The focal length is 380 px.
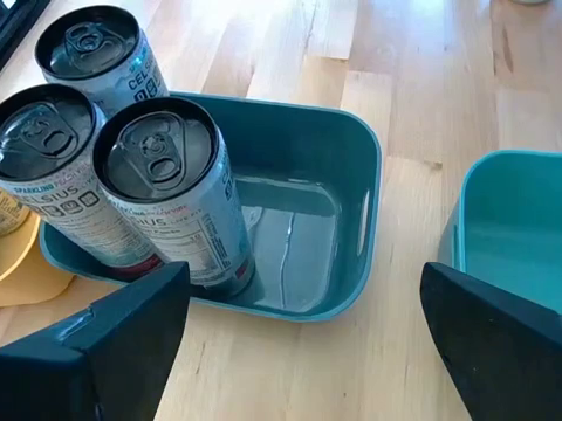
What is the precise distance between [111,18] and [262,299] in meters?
0.204

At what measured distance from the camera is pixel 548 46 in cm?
39.8

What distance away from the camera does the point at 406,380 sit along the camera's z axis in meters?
0.258

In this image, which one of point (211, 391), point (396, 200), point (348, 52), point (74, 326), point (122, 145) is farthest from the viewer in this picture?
point (348, 52)

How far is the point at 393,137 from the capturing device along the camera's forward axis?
13.80 inches

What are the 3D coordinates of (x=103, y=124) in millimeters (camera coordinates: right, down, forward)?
(-82, -40, 170)

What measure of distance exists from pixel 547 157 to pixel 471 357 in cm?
21.6

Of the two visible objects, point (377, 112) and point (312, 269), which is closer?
point (312, 269)

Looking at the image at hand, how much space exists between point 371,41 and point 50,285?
38.2 centimetres

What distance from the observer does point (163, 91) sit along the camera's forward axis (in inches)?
8.52

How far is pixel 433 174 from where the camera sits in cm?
33.2

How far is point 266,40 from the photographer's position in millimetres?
417

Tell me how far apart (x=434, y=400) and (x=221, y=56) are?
0.370m

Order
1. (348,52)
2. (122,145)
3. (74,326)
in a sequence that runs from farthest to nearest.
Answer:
1. (348,52)
2. (122,145)
3. (74,326)

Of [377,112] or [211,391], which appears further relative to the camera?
[377,112]

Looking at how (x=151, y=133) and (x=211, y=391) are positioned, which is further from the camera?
(x=211, y=391)

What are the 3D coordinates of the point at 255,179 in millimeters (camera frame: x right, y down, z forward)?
(-22, -27, 330)

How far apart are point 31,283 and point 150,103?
0.164 meters

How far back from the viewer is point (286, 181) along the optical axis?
328mm

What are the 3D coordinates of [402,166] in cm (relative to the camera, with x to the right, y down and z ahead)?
(10.5, -3.8, 33.6)

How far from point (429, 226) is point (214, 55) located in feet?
0.922

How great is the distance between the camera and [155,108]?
0.168m

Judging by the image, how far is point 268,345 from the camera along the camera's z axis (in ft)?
0.886
